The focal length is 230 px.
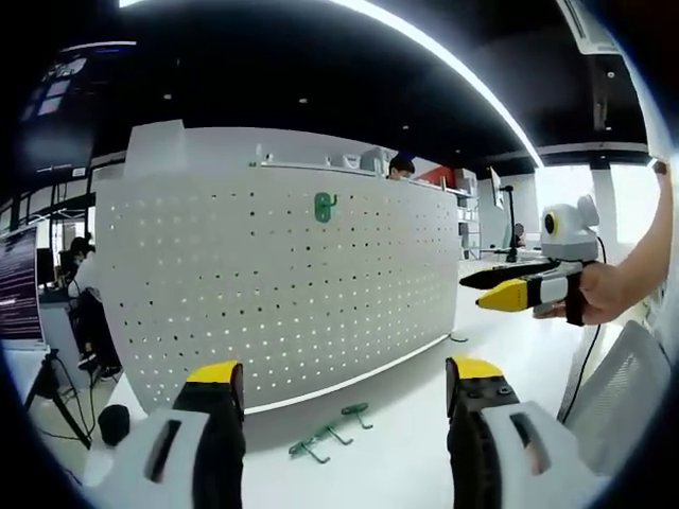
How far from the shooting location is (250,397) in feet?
0.925

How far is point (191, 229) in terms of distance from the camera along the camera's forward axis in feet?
0.768

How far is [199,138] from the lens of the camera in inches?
81.74

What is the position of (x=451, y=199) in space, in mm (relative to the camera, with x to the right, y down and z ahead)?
(267, -145, 494)

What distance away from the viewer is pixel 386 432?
245 millimetres

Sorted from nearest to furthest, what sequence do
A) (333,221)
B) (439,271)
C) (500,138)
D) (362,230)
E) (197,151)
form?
1. (333,221)
2. (362,230)
3. (439,271)
4. (197,151)
5. (500,138)

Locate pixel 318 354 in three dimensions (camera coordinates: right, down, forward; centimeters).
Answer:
(-3.9, 15.5, 33.8)

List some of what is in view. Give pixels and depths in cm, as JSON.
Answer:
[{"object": "white pegboard", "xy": [264, 286], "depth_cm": 28.9}]

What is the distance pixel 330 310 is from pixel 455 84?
3.050 metres

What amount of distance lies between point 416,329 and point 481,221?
5.211m

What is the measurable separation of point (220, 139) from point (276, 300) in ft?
9.374

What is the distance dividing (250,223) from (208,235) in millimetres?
59

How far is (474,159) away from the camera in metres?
3.881

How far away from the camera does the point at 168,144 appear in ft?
5.876

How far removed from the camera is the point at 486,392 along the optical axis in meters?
0.067

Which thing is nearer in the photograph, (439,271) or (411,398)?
(411,398)

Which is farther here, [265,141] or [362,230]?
[265,141]

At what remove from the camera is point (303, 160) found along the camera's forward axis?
9.154 feet
